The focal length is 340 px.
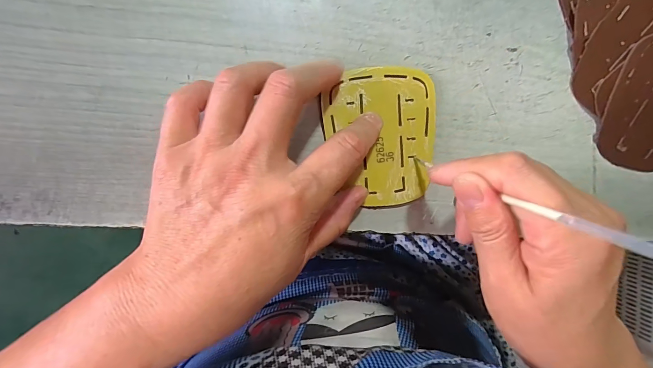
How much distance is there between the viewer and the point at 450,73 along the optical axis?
0.723 ft

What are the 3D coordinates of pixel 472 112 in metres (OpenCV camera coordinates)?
(0.097, -0.048, 0.225)

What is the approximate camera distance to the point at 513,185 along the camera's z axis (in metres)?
0.154

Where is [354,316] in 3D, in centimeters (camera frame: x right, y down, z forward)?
(2.2, 10.3, 26.5)

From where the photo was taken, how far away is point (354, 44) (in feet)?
0.693

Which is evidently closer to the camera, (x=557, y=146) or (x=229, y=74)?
(x=229, y=74)

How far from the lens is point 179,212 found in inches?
6.36

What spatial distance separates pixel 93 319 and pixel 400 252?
29.5 centimetres

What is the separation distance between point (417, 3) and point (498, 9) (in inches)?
2.19

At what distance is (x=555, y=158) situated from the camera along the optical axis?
233 millimetres

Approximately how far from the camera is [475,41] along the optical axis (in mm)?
222

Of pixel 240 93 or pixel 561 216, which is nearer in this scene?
pixel 561 216

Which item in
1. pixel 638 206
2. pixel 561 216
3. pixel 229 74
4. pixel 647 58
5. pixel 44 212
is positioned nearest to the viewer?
pixel 561 216

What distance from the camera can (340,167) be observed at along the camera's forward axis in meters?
0.166

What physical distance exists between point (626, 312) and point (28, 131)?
4.668 ft

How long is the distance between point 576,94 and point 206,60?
0.803 feet

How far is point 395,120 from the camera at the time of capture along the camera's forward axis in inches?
8.46

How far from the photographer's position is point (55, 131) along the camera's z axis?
0.618ft

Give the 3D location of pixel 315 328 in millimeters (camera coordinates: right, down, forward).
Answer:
(-8, 109, 256)

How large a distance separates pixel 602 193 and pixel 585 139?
0.040 meters

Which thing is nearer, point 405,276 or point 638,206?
point 638,206

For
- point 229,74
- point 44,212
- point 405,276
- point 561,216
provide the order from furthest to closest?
point 405,276 → point 44,212 → point 229,74 → point 561,216
